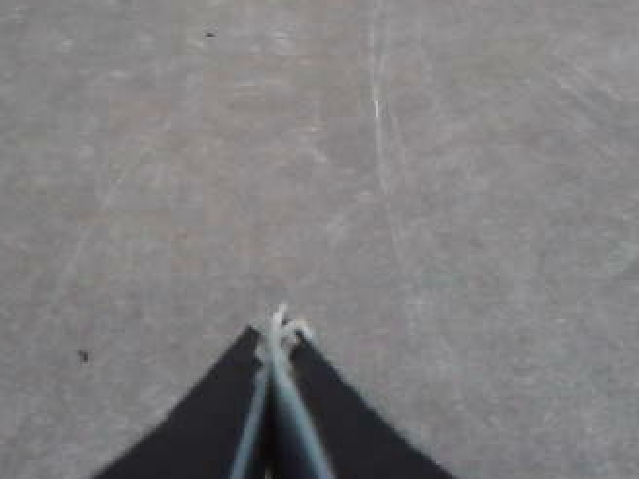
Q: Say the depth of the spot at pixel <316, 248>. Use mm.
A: 341 mm
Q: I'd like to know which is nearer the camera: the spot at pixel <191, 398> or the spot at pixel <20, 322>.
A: The spot at pixel <191, 398>
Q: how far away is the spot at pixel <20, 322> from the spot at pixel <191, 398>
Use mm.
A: 208 mm
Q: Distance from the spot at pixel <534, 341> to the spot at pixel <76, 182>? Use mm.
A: 192 mm
